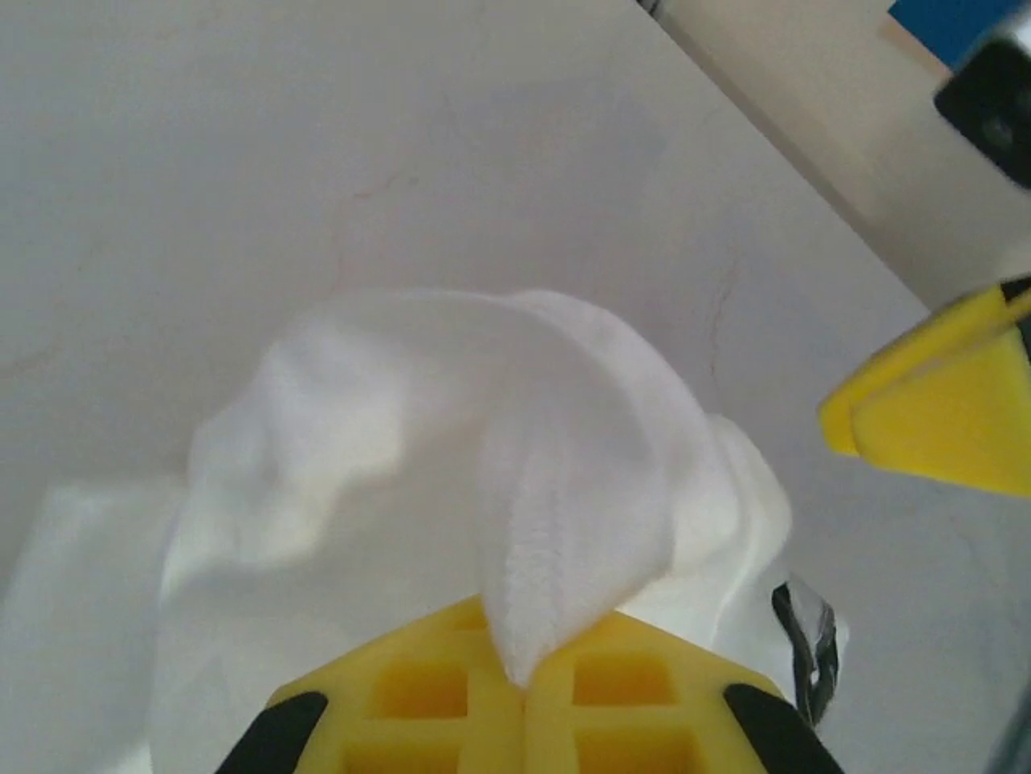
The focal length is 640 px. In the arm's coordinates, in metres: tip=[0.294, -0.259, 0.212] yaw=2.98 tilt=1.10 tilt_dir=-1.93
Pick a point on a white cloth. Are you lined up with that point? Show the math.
White cloth: at (377, 447)
Going straight down, the gripper lands at: (348, 750)
Error right in the image ≈ -0.008 m (measured parallel to the ground, though from here the point appears right of the landing spot)
Error up in the image ≈ 0.115 m
Image right, in the arm's axes = (cos(yaw), sin(yaw)) = (cos(2.98), sin(2.98)) = (-0.987, 0.161)
Image up, in the arm's axes = (-sin(yaw), cos(yaw)) = (-0.161, -0.987)
Move = error right * image right + error up * image up = -0.008 * (-0.987, 0.161) + 0.115 * (-0.161, -0.987) = (-0.011, -0.115) m
New position = tip + move = (0.294, -0.259) + (-0.011, -0.115) = (0.283, -0.374) m
Length of the move = sqrt((-0.011)^2 + (-0.115)^2) = 0.116 m
Lined up (within 0.02 m)? 0.116 >= 0.02, so no
